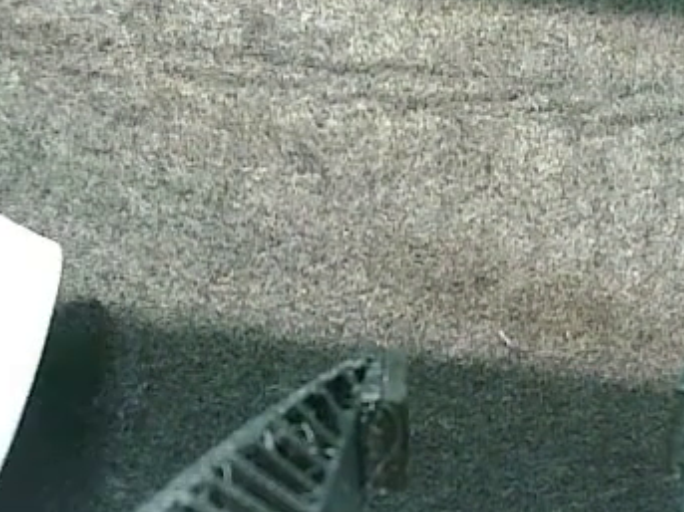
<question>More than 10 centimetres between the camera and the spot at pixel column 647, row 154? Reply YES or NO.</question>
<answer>YES</answer>
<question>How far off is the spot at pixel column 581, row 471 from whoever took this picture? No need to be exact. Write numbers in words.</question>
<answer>twenty-one centimetres</answer>
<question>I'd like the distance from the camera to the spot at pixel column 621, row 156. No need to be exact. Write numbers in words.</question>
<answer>twenty-three centimetres</answer>
